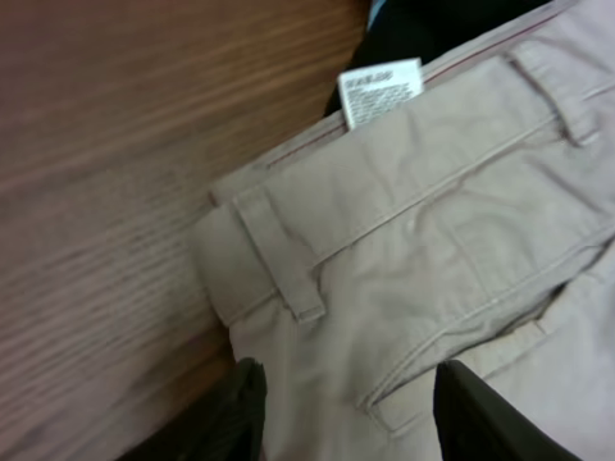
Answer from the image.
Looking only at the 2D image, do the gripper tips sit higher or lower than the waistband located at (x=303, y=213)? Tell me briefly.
In the 2D image, the gripper tips appear lower than the waistband located at (x=303, y=213).

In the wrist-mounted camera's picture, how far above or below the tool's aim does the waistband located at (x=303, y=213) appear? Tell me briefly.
Move 0.3 inches up.

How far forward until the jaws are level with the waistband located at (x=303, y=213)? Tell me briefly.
About 3.3 inches.

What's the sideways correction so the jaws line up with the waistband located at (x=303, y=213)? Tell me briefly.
0.7 inches left, approximately.

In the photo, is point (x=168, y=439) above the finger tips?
No.

